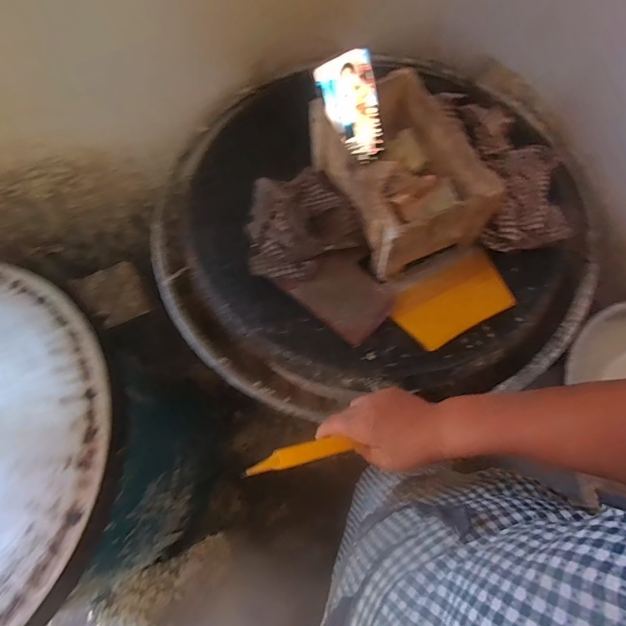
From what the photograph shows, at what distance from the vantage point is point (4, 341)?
2.026 feet

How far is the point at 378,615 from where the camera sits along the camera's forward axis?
0.282 metres

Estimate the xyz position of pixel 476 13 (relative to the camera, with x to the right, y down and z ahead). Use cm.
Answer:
(33.2, -60.7, 79.5)

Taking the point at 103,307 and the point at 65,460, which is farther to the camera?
the point at 103,307

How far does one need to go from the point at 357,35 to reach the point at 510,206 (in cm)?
67.3

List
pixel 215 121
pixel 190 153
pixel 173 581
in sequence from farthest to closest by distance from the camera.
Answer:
pixel 173 581, pixel 215 121, pixel 190 153

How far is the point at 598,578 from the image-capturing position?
174 mm

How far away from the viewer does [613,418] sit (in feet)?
0.980

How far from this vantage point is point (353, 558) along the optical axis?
41.6cm

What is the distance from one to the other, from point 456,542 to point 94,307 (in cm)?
105.8

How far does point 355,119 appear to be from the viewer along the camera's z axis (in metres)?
0.586

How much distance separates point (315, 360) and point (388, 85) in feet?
1.444

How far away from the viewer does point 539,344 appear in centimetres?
61.3

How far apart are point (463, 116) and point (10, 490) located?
85.8 centimetres

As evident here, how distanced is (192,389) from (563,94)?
45.00 inches

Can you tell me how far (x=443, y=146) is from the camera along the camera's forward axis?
1.869ft

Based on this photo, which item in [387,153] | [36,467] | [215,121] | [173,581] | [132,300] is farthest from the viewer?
[132,300]

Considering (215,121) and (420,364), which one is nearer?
(420,364)

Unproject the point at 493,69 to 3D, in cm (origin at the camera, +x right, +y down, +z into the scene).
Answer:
(38.8, -52.4, 84.3)

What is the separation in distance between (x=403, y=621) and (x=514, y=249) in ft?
1.700

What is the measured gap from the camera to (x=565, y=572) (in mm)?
190

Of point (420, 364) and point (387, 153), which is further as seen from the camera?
point (387, 153)

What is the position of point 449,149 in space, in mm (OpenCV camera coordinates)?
(196, -234, 563)
